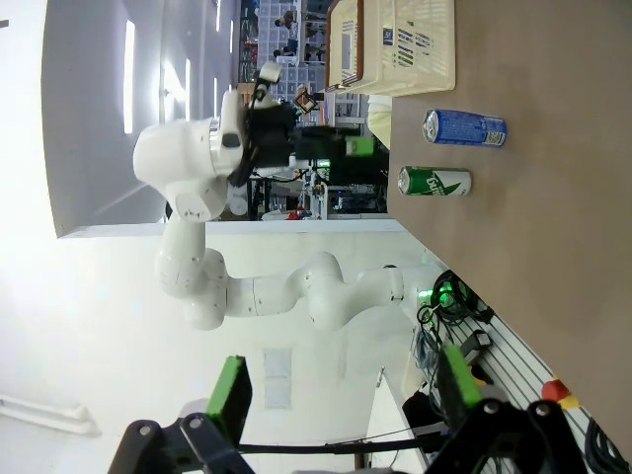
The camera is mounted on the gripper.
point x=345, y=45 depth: 81.6 centimeters.
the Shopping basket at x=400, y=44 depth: 56.5 centimeters.
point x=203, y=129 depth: 45.1 centimeters.
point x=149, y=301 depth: 186.3 centimeters.
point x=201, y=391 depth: 211.0 centimeters.
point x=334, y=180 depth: 280.7 centimeters.
